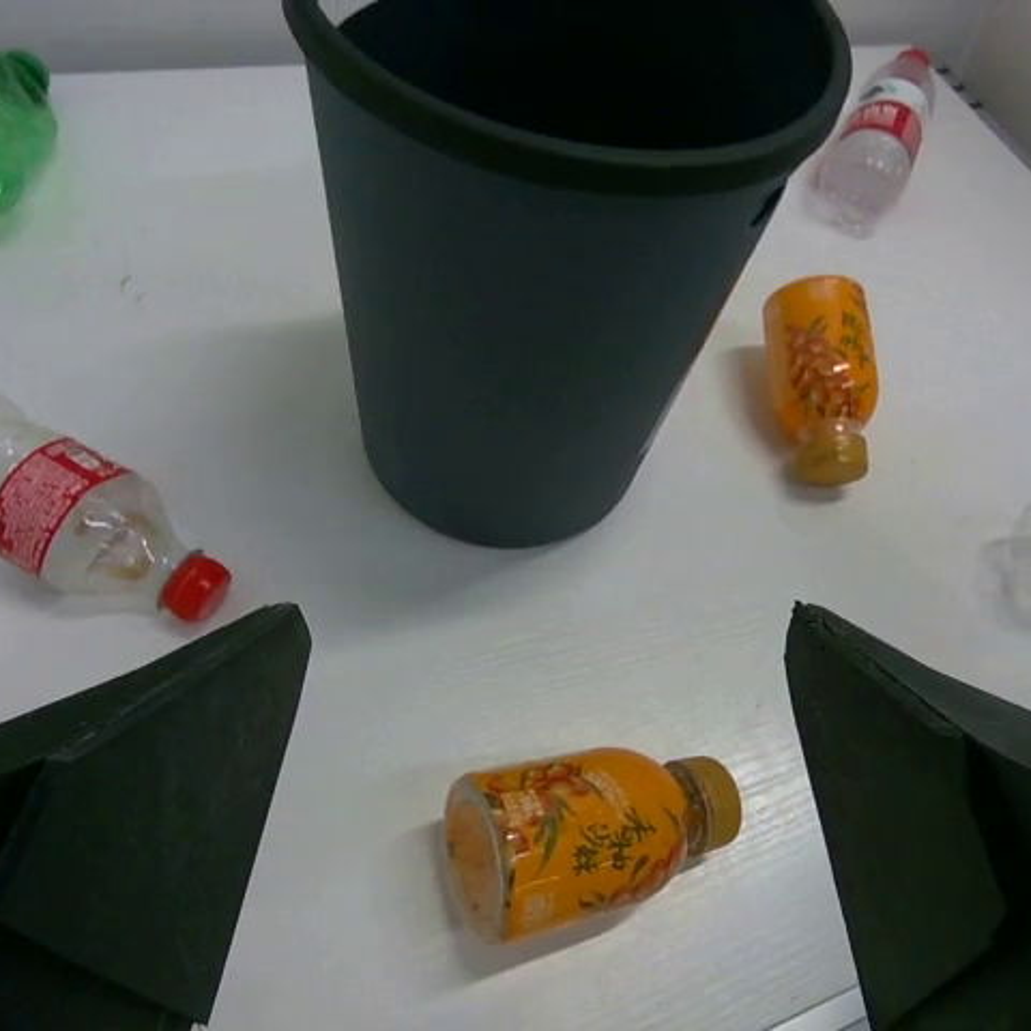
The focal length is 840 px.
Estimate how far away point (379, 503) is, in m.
0.44
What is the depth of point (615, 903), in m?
0.32
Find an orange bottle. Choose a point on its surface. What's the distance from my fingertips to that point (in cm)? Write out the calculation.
Where the fingertips would meet: pixel (537, 621), depth ≈ 14.9 cm
Orange bottle: pixel (578, 834), depth ≈ 31.0 cm
Ahead = object depth - fingertip depth = 31.0 - 14.9 = 16.1 cm
Right of the fingertips ≈ 0.8 cm
Down from the fingertips ≈ 9.9 cm
Distance = √(ahead² + right² + down²) = √(16.1² + 0.8² + 9.9²) = 18.9 cm
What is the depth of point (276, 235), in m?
0.53
